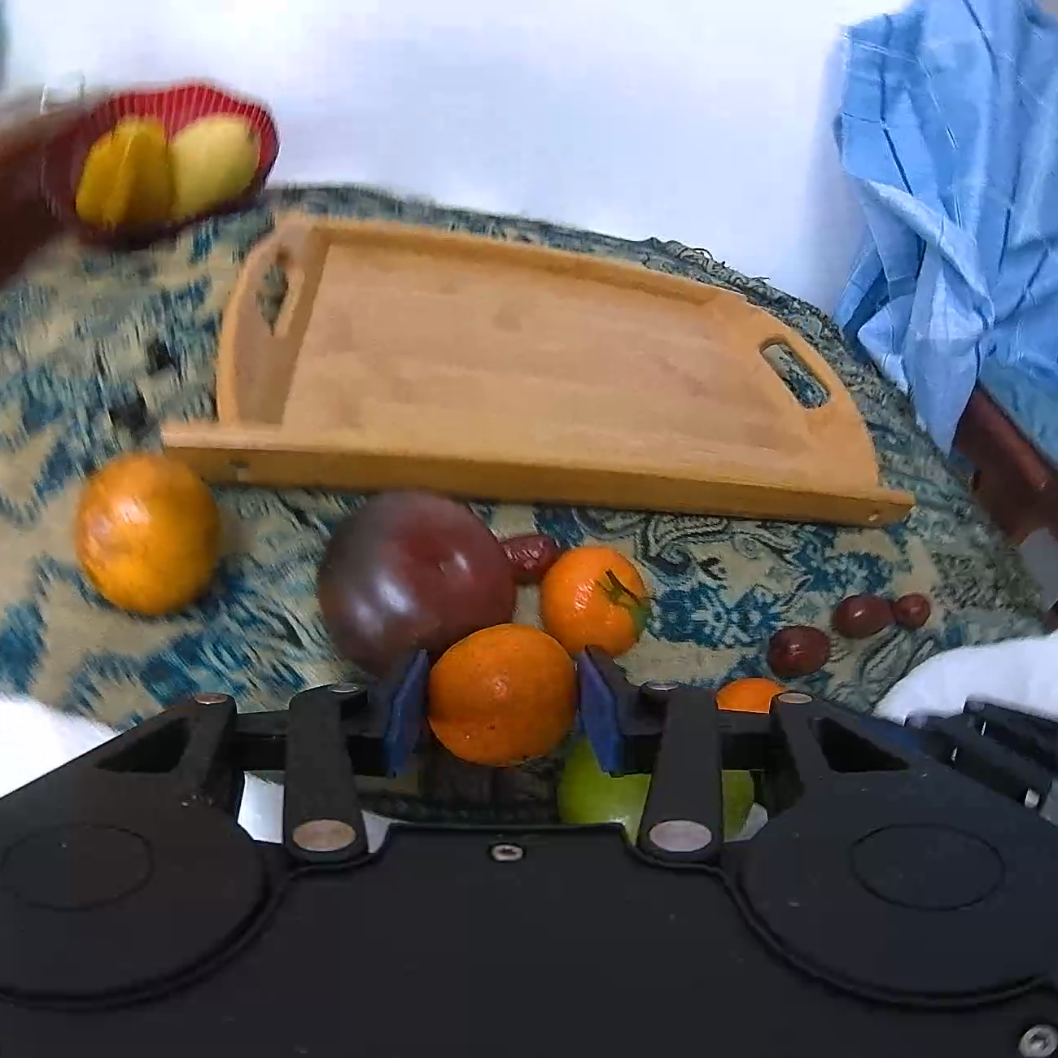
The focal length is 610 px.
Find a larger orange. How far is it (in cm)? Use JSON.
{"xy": [501, 692], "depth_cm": 13.1}
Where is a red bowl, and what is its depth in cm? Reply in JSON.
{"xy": [176, 104], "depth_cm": 42.5}
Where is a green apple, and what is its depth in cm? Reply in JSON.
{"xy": [592, 795], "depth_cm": 14.7}
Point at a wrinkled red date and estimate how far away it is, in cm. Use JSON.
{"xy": [533, 553], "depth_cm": 22.3}
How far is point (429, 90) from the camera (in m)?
0.561
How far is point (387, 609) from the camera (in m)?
0.172
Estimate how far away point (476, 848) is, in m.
0.060
